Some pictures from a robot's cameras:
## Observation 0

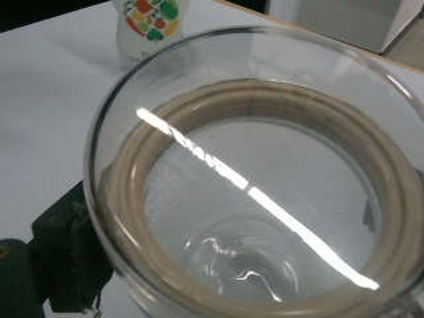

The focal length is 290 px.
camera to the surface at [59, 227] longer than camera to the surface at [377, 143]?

no

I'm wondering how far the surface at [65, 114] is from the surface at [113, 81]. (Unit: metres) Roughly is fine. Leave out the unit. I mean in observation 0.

0.07

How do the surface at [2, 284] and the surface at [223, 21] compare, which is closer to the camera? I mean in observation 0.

surface at [2, 284]

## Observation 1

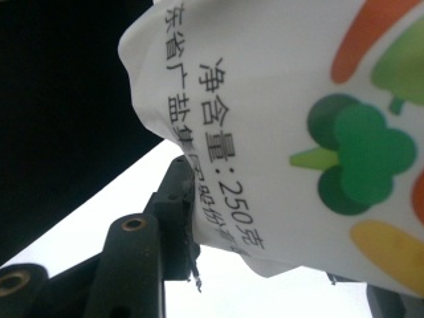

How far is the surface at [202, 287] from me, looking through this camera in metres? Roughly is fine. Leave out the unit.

0.21

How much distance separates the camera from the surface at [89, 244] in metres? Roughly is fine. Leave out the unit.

0.30

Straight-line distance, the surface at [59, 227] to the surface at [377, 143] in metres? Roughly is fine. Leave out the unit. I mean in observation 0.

0.10

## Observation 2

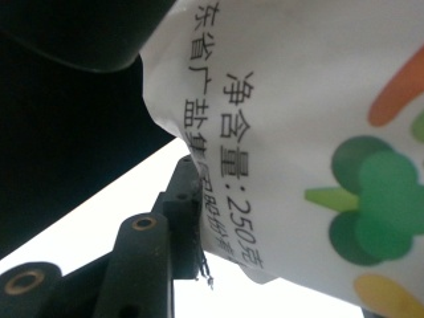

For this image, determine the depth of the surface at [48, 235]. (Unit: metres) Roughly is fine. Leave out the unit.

0.35

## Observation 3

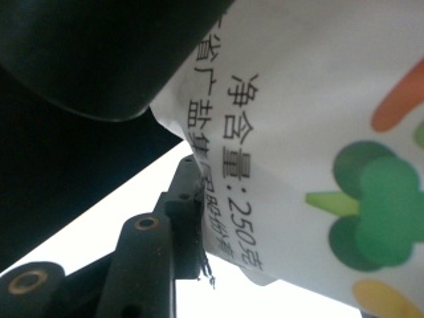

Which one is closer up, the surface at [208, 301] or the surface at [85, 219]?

surface at [208, 301]

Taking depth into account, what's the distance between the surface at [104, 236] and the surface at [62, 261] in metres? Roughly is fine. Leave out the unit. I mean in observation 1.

0.04

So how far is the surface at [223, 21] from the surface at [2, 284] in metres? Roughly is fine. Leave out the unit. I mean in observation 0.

0.44

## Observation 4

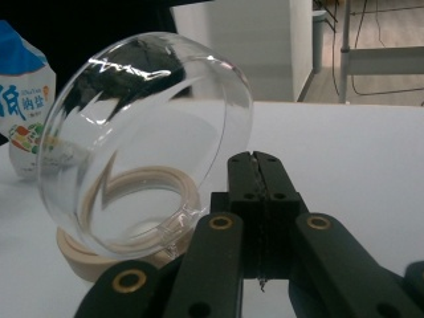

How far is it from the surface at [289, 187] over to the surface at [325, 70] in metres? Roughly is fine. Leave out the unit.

2.54

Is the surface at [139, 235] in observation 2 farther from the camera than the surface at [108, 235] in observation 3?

no

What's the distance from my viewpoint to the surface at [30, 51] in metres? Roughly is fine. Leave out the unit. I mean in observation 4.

0.34

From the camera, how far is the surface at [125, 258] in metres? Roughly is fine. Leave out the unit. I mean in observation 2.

0.06

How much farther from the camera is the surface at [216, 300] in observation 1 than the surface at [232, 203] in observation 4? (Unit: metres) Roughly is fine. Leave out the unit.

0.12

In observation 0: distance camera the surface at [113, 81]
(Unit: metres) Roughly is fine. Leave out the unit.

0.32

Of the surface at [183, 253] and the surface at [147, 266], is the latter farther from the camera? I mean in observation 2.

no

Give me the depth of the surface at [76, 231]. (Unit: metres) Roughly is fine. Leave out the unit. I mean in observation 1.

0.33

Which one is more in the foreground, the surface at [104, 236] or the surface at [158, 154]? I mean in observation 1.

surface at [104, 236]

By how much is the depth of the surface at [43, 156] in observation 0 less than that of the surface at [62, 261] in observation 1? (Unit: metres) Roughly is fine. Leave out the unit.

0.04

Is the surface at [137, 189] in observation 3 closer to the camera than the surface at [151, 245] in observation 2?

no

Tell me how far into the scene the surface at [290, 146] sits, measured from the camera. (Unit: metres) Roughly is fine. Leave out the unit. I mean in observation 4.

0.36

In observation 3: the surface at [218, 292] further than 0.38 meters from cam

no

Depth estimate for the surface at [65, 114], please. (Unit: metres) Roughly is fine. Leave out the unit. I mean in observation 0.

0.29

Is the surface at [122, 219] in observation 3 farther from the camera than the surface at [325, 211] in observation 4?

yes

